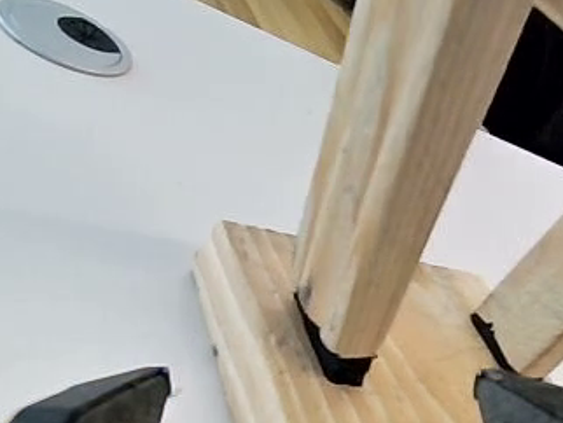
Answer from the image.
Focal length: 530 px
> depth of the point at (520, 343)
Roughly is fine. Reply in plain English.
Somewhere near 0.20 m.
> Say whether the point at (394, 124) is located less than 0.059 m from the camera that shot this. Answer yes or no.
No.
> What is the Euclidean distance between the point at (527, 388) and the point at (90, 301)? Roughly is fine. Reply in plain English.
I get 0.12 m.
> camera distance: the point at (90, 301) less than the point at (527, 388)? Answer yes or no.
No.
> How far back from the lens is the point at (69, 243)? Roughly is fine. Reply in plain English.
I'd estimate 0.17 m.
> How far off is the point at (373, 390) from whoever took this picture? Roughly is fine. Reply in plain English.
That's 0.15 m.
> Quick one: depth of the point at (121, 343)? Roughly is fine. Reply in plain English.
Around 0.15 m.
